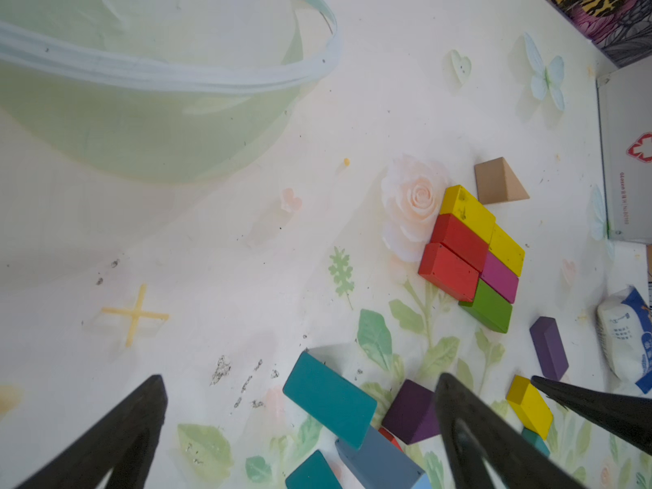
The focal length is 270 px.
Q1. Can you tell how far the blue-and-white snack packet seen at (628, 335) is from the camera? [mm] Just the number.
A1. 403

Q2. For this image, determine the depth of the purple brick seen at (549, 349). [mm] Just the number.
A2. 338

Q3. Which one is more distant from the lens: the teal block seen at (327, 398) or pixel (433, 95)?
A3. pixel (433, 95)

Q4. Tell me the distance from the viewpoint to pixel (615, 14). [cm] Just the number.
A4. 48.6

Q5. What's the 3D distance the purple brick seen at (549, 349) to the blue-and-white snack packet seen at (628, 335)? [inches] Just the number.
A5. 6.3

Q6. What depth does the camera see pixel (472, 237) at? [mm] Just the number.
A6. 279

